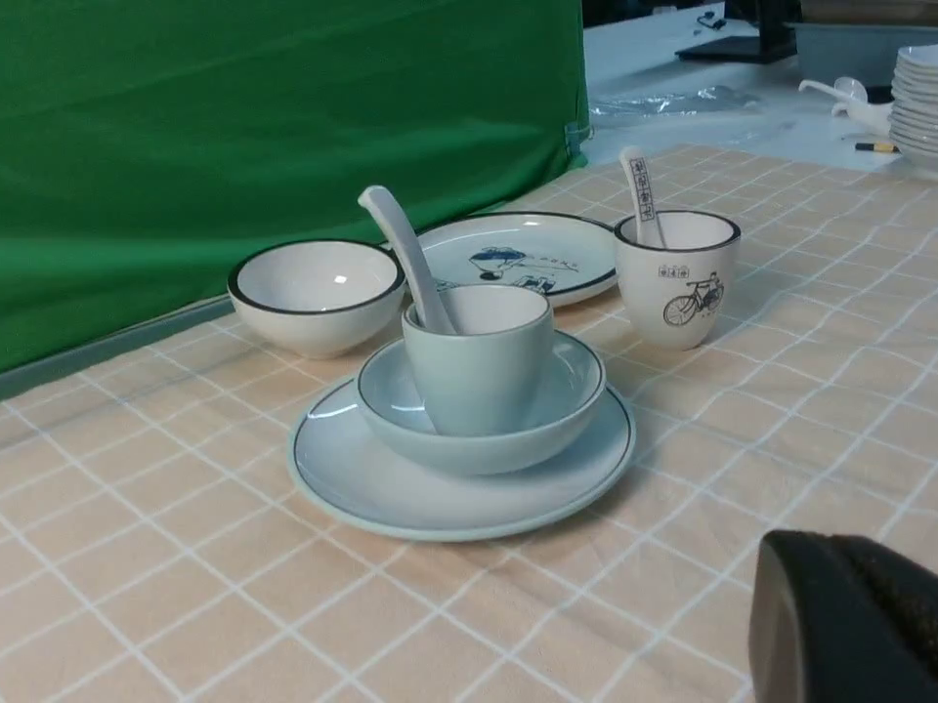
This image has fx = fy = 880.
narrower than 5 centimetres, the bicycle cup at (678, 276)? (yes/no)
No
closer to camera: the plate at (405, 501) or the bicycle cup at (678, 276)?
The plate
